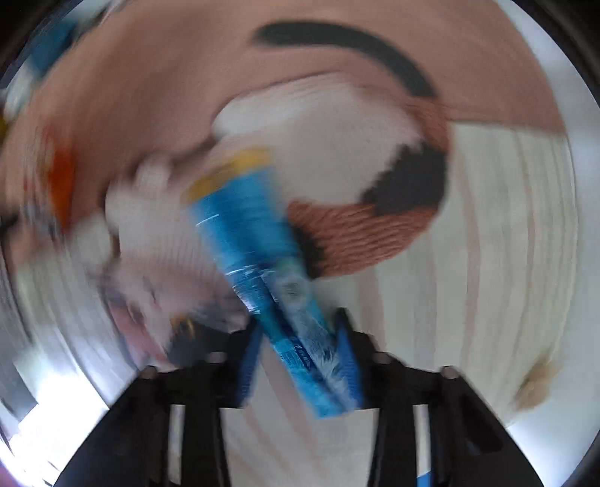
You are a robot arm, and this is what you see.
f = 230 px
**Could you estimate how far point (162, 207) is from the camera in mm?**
114

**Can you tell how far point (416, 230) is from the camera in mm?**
115

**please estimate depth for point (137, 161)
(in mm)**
109

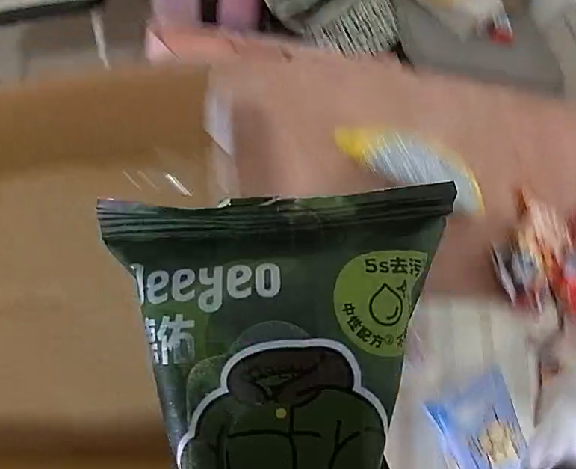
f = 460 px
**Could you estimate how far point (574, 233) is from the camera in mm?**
400

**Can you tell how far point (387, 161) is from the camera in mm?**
373

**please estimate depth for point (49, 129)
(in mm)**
310

